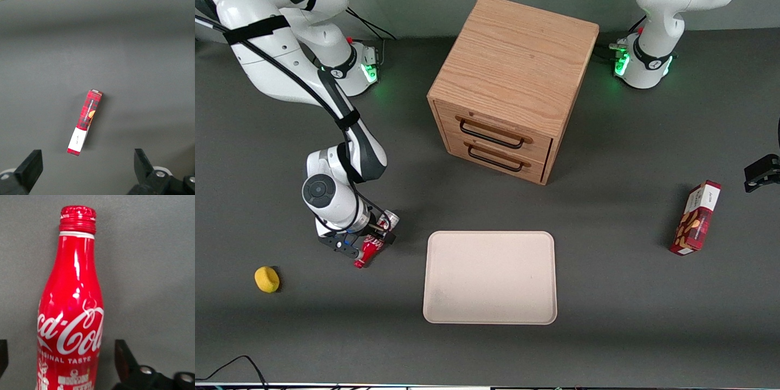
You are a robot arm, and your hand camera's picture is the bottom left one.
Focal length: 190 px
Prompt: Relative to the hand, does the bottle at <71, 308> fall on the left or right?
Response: right

